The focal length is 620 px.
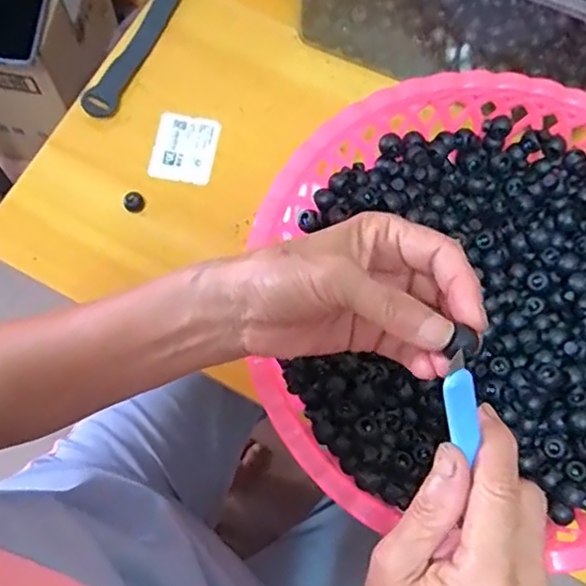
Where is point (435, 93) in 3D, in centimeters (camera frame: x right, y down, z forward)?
(9.4, -13.1, 42.8)

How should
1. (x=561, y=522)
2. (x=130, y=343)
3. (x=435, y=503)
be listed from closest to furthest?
(x=435, y=503) → (x=130, y=343) → (x=561, y=522)

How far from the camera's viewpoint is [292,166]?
0.394 meters

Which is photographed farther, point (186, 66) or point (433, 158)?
point (186, 66)

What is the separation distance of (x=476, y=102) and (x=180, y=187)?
23.0 cm

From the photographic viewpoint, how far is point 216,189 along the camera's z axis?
0.508m

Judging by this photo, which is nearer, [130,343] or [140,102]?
[130,343]

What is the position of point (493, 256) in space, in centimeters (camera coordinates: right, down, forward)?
(13.6, -2.4, 43.4)

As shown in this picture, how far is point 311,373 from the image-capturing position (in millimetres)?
384

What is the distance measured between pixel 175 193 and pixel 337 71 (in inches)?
7.06

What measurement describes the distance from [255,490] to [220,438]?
43.2cm

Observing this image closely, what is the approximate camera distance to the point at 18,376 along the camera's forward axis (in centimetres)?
31.4

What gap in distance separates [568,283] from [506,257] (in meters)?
0.043

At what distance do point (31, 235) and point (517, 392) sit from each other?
1.213ft

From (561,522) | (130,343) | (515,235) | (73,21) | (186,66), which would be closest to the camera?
(130,343)

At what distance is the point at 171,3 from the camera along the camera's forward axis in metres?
0.562

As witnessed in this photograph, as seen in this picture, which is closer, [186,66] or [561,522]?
[561,522]

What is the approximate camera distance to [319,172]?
41.4 centimetres

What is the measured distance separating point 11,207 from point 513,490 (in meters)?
0.416

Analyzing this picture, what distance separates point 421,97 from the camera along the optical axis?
0.427 m

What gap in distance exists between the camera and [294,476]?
92.2 cm

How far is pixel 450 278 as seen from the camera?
0.274 meters

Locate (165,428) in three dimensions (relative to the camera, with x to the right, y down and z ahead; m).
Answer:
(-0.111, 0.118, 0.523)
